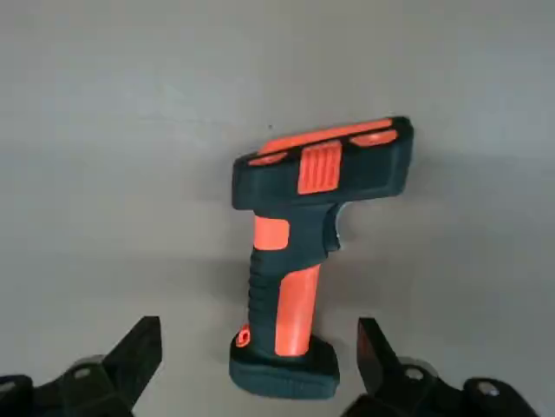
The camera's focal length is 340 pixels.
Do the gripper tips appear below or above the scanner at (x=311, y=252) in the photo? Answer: below
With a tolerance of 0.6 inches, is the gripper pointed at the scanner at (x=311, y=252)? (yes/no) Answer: no
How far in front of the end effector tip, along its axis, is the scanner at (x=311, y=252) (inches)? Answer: 2.1 inches
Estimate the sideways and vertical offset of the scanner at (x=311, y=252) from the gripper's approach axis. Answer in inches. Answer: 1.1 inches right; 0.8 inches up
